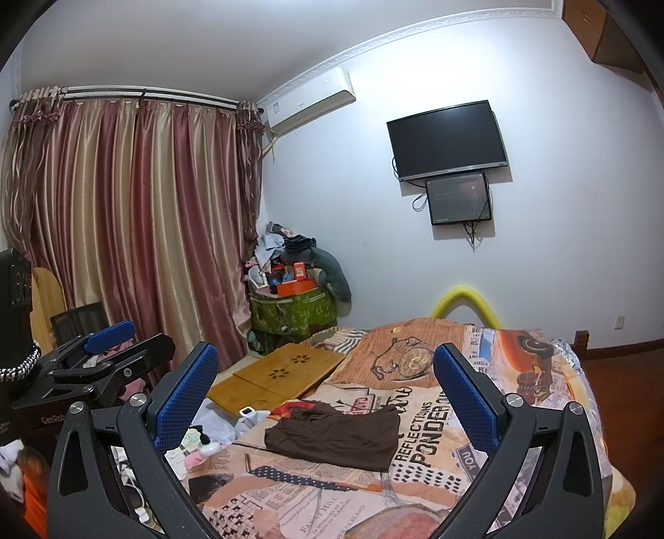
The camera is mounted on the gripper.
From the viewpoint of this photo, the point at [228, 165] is 202.6 centimeters away.
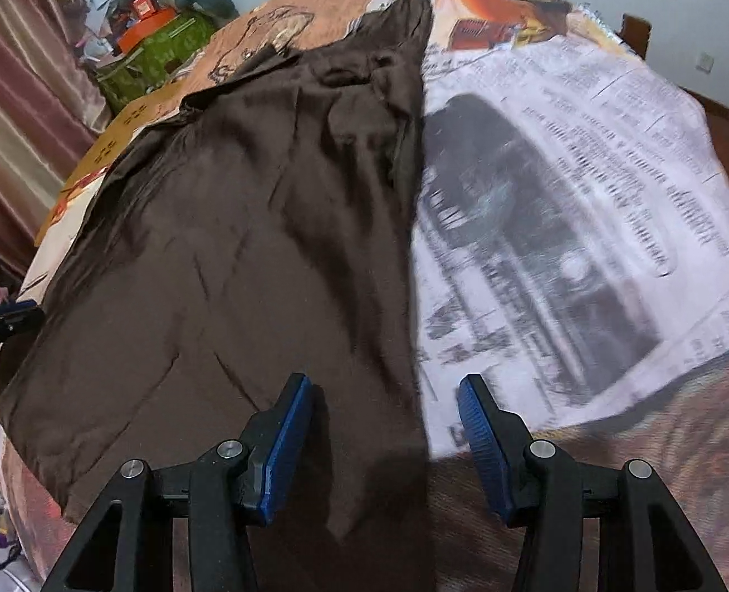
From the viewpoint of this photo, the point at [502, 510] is 6.0 centimeters away.
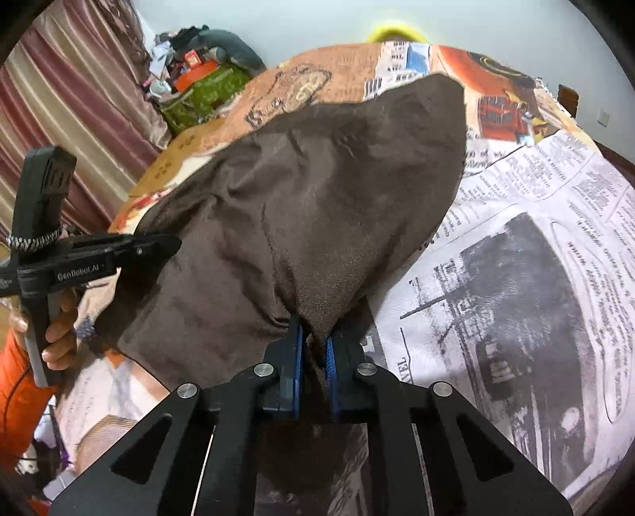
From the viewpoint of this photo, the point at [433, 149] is 13.5 centimeters away.
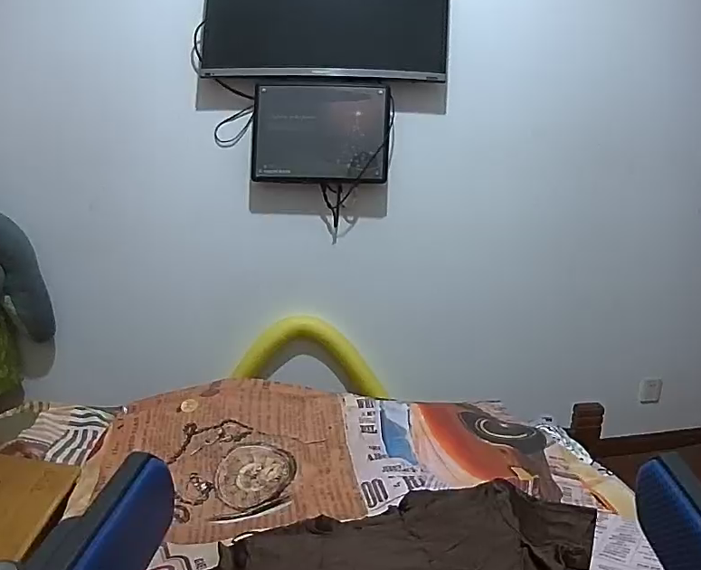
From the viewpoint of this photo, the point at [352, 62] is 152.0 centimeters away.
